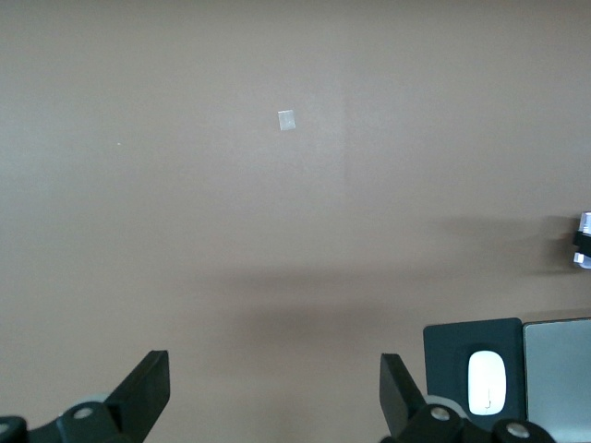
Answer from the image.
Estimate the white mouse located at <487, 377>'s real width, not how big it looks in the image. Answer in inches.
2.3
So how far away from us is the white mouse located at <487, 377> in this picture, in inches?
22.9
